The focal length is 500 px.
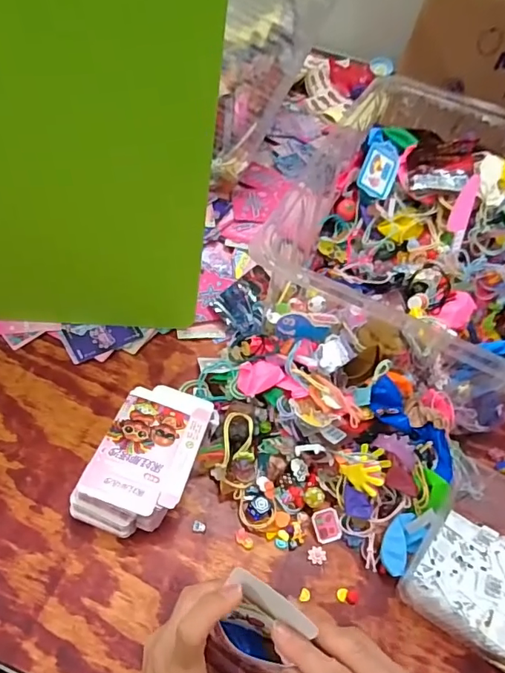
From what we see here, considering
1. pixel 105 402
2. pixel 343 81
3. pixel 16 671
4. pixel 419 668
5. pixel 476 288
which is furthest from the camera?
pixel 343 81

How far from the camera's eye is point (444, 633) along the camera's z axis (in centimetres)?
45.1

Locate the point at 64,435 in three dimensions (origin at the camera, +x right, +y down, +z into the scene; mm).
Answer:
(-208, 109, 514)

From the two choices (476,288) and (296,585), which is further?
(476,288)

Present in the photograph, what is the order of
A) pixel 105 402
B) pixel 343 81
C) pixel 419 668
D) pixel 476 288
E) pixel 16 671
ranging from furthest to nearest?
pixel 343 81
pixel 476 288
pixel 105 402
pixel 419 668
pixel 16 671

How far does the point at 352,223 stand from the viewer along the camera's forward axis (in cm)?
72.1

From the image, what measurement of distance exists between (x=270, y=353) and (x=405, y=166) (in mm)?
330

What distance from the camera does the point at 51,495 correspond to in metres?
0.469

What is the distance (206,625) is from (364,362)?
1.141 ft

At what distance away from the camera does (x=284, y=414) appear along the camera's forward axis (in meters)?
0.519

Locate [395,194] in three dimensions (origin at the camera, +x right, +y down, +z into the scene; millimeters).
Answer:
(179, -174, 728)

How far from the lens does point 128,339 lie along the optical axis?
0.606m

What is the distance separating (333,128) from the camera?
99.1cm

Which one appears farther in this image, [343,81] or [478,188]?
[343,81]

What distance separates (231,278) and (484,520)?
411 mm

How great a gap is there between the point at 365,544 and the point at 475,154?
51.8 centimetres

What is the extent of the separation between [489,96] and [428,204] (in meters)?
0.300

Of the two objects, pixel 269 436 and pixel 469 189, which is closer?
pixel 269 436

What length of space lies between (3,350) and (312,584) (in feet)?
1.444

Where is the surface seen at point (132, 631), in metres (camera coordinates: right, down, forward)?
(-0.109, 0.271, 0.403)

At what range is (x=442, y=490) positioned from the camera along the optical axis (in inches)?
19.33

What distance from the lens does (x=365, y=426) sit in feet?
1.767

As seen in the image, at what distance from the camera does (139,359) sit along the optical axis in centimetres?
60.0
